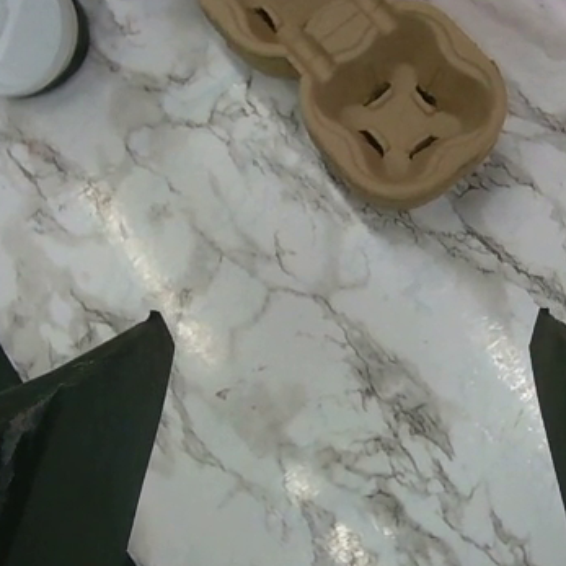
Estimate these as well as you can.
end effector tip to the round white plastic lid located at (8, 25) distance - 16.3 inches.
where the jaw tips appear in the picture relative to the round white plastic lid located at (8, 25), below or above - Below.
